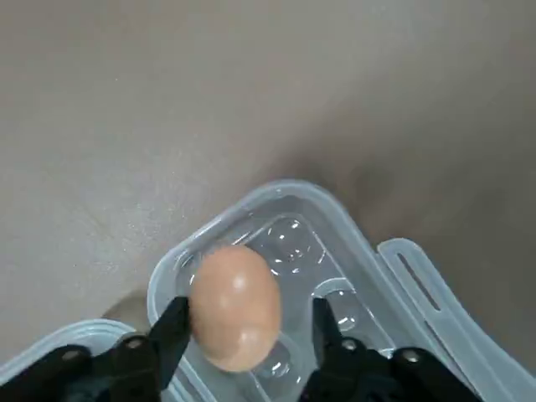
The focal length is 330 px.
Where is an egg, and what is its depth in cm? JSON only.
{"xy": [235, 305], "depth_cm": 13.4}
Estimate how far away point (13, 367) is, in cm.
15.7
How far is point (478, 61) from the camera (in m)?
0.167
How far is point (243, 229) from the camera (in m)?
0.167
